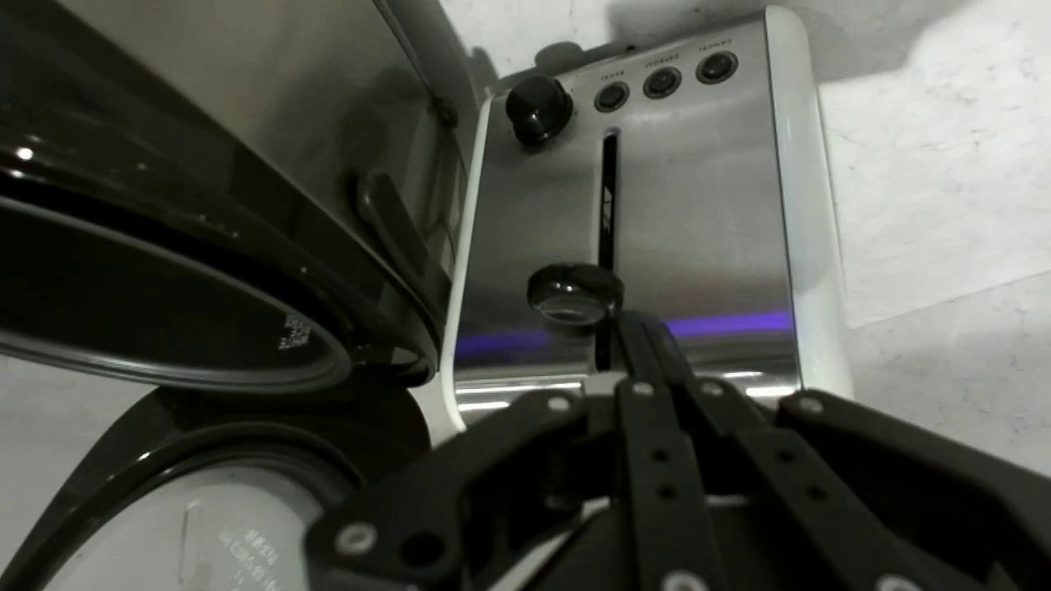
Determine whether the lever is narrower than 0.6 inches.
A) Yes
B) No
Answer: B
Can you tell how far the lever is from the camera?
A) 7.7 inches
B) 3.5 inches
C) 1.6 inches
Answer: A
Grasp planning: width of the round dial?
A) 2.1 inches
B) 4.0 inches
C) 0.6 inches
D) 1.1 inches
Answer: D
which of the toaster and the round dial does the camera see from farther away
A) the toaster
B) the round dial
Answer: B
